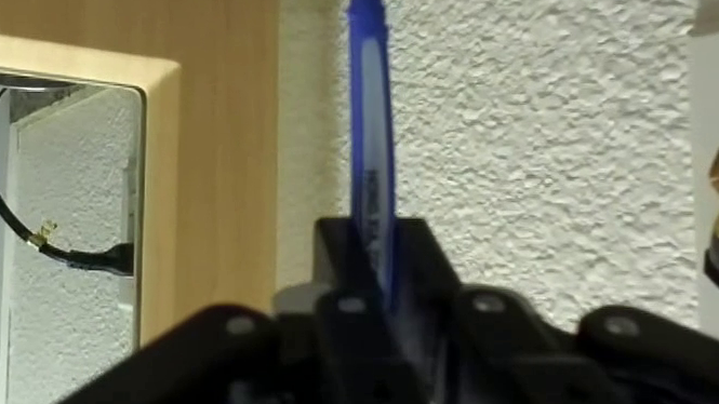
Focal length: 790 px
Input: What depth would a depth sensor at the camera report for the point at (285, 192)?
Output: 401 mm
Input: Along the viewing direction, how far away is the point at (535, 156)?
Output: 322 mm
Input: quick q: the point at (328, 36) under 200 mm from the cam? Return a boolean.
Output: false
